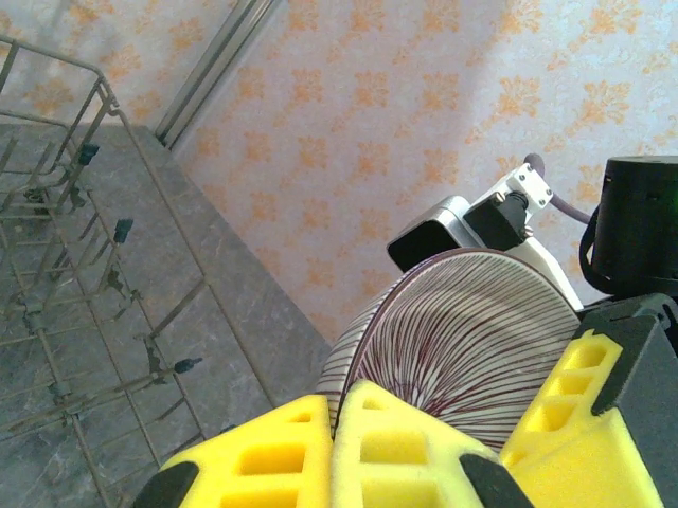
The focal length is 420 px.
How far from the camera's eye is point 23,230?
40.1cm

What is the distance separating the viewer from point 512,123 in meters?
0.51

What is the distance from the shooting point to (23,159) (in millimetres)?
454

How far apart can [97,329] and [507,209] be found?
0.34 meters

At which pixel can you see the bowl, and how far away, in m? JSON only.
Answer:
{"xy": [477, 328], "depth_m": 0.141}

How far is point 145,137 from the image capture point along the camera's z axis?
2.070 feet

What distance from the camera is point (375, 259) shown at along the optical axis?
0.63 m

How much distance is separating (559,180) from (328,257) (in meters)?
0.34

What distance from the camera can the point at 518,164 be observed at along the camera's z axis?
523 millimetres

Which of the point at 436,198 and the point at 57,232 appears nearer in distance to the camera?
the point at 57,232

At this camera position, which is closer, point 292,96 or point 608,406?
point 608,406

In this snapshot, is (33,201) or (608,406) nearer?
(608,406)

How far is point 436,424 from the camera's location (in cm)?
7.2

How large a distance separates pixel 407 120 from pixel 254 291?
31.5 cm

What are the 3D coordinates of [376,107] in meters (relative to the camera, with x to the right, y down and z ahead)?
(0.059, -0.203, 0.570)

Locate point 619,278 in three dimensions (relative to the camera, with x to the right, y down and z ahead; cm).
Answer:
(14.0, 1.2, 20.3)

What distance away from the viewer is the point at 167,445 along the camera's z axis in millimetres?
372

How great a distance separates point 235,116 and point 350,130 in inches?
7.60
